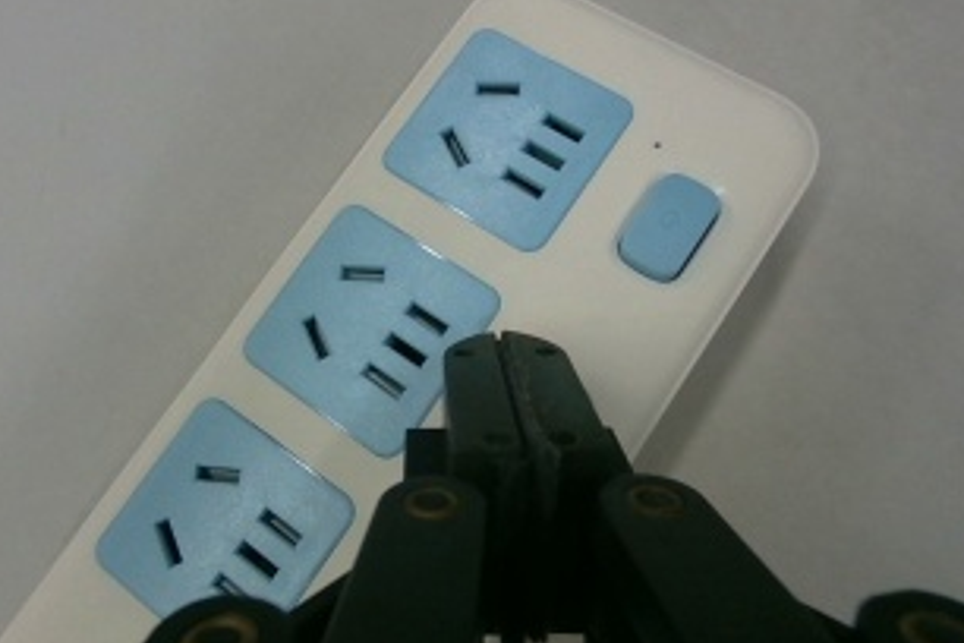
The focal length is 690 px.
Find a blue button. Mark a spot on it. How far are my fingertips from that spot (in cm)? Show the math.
Where the fingertips would meet: pixel (502, 389), depth ≈ 11.4 cm
Blue button: pixel (669, 231), depth ≈ 11.4 cm
Forward = object depth - fingertip depth = 11.4 - 11.4 = 0.0 cm
Right of the fingertips ≈ 2.8 cm
Down from the fingertips ≈ -2.6 cm
Total distance = sqrt(forward^2 + right^2 + down^2) = sqrt(0.0^2 + 2.8^2 + (-2.6)^2) = 3.8 cm
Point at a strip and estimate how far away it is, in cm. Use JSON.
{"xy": [373, 326], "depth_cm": 11.8}
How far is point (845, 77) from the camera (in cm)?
14.8
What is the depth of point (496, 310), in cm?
11.6
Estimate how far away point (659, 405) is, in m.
0.11
